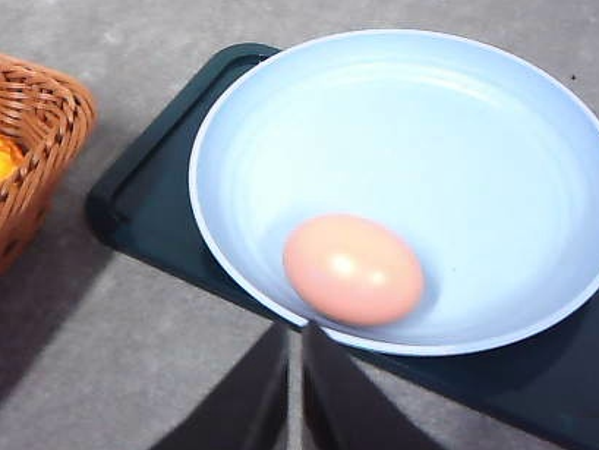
i need the depth for pixel x=51, y=271
Report lengths in cm. A rough figure will do. roughly 31 cm
For my depth test, please say which of pixel x=120, y=63 and pixel x=353, y=397 is the farther object. pixel x=120, y=63
Pixel x=120, y=63 is how far from pixel x=353, y=397 (cm)? A rough figure will do. roughly 35 cm
What's the range from the camera to pixel x=583, y=373 (cm)? A rough figure will do. roughly 27 cm
Camera-to-pixel x=593, y=175 range (cm)? A rough figure will do. roughly 31 cm
Not the pixel distance, the real one: how far is pixel x=593, y=175 from pixel x=113, y=170 (cm)? A rough figure will do. roughly 23 cm
